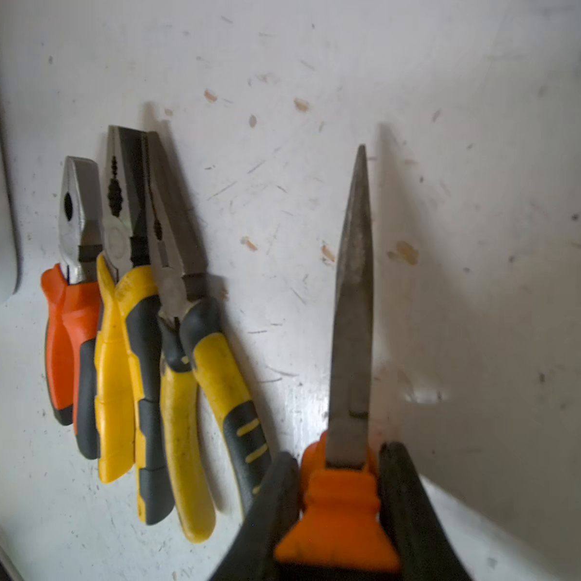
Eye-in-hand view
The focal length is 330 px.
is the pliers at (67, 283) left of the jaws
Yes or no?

Yes.

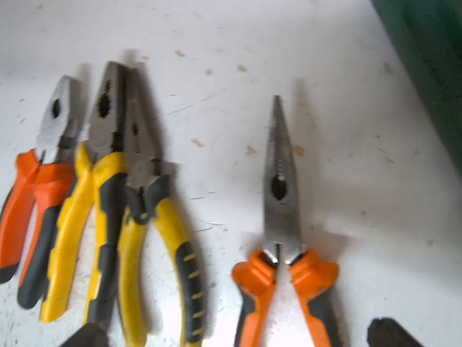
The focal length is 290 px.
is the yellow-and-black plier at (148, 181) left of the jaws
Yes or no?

Yes.

